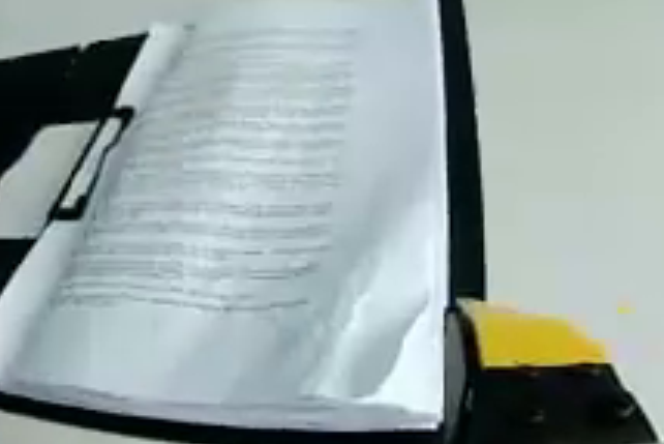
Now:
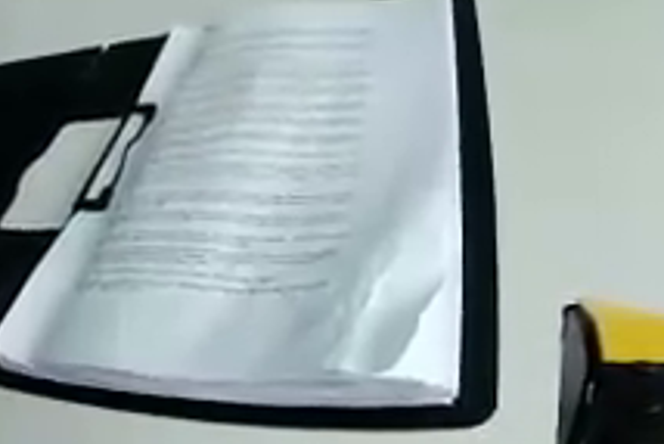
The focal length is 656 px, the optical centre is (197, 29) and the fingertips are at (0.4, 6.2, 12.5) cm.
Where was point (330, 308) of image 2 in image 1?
[310, 328]
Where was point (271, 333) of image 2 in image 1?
[250, 354]
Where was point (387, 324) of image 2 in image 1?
[368, 346]
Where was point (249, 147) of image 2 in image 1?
[229, 154]
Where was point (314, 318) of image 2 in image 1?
[294, 338]
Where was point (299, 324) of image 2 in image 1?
[279, 344]
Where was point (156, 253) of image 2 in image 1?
[131, 266]
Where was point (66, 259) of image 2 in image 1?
[40, 271]
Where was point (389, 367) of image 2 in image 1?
[371, 392]
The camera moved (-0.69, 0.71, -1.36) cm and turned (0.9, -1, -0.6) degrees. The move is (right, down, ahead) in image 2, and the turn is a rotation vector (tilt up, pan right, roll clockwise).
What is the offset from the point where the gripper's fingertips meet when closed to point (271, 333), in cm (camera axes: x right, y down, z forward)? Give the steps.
In image 1: (250, 354)
Lens distortion: too large to triangulate
Estimated depth ≈ 24.2 cm
Right of the camera ≈ 3.0 cm
Down from the camera ≈ 12.2 cm
Offset = (right, down, depth) − fingertips = (3.0, 12.2, 24.2) − (0.4, 6.2, 12.5) = (2.6, 6.0, 11.7) cm
Would closing now pinch that exact spot? no
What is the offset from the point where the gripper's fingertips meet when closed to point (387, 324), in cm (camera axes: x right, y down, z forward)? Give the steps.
In image 1: (368, 346)
Lens distortion: too large to triangulate
Estimated depth ≈ 22.1 cm
Right of the camera ≈ 7.1 cm
Down from the camera ≈ 11.1 cm
Offset = (right, down, depth) − fingertips = (7.1, 11.1, 22.1) − (0.4, 6.2, 12.5) = (6.7, 4.9, 9.6) cm
Would closing now pinch that exact spot? no
